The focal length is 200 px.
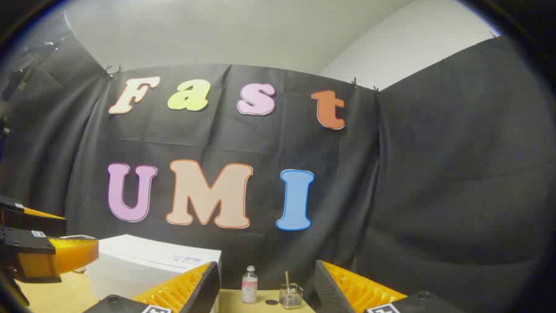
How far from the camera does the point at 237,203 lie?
0.789 metres

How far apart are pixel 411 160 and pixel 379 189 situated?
0.233m

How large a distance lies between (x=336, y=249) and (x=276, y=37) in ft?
7.096

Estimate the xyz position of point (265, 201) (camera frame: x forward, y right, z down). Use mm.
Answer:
(825, -55, 218)

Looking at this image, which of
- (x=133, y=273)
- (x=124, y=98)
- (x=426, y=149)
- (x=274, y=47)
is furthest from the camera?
(x=274, y=47)

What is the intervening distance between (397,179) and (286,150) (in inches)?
21.15

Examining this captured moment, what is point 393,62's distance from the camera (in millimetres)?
1054

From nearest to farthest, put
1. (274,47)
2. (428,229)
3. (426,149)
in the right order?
1. (428,229)
2. (426,149)
3. (274,47)

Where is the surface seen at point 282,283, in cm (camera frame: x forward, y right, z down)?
(73.6, 3.2, 65.9)

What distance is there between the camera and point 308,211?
0.851 metres

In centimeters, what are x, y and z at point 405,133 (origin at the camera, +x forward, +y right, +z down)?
(78.9, 60.2, -14.7)

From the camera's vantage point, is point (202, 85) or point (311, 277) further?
point (202, 85)

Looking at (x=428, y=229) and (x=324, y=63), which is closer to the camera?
(x=428, y=229)

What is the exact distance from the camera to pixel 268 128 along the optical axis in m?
0.919

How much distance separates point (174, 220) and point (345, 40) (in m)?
2.314

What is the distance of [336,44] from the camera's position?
1760mm

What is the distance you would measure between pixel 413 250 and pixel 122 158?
137.8cm

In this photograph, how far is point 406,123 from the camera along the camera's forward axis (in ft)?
2.602

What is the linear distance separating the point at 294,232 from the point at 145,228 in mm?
683

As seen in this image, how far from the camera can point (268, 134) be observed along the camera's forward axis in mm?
907

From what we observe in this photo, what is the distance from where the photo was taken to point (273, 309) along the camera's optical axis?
0.536m

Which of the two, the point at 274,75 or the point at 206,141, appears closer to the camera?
the point at 206,141

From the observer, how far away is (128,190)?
27.47 inches
